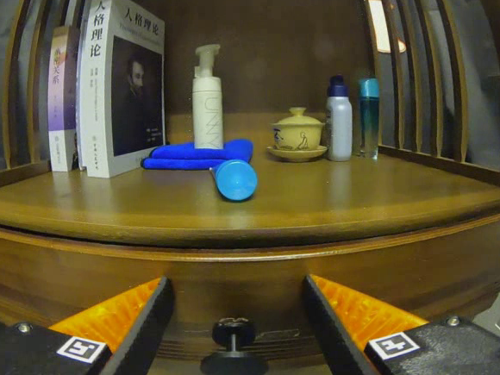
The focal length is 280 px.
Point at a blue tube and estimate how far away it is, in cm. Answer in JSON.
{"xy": [234, 178], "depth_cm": 22.1}
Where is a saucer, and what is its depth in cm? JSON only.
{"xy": [297, 156], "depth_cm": 38.0}
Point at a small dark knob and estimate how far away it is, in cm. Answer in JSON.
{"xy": [234, 334], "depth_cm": 12.7}
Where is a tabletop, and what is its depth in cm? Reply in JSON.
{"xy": [329, 203], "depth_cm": 20.6}
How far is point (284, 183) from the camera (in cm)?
27.3
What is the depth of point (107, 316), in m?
0.097
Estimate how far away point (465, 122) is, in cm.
23.9
